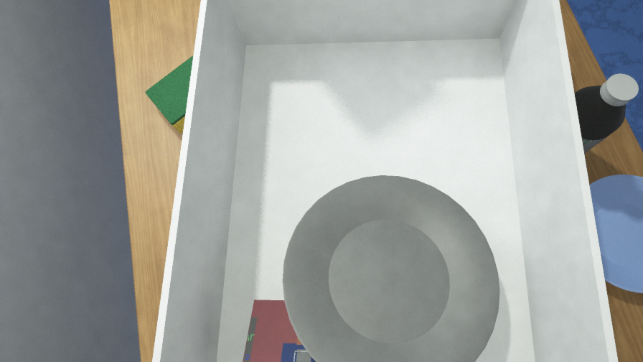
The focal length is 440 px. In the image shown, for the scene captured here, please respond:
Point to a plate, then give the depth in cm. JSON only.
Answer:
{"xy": [390, 276], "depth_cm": 50.5}

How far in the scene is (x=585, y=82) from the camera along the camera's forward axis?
2.042 ft

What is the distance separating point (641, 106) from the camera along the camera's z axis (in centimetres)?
142.2

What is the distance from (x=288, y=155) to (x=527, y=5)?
0.363m

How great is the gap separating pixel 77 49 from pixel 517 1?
984 millimetres

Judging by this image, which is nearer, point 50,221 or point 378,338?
point 378,338

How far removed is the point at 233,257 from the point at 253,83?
26.3cm

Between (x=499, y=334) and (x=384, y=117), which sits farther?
(x=384, y=117)

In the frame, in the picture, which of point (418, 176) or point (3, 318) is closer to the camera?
point (418, 176)

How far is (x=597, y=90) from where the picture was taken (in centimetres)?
46.3

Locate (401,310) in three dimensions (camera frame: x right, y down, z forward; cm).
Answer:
(9.0, 14.6, 49.2)

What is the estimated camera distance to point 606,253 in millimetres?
547

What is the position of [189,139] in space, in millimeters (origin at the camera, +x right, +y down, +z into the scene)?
(-139, -43, 460)

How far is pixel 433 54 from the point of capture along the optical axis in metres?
0.654

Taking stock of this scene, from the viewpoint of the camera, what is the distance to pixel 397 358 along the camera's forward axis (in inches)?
18.53

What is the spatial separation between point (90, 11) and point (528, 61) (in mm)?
1138

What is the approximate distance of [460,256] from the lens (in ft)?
1.674

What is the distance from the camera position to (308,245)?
0.505 meters
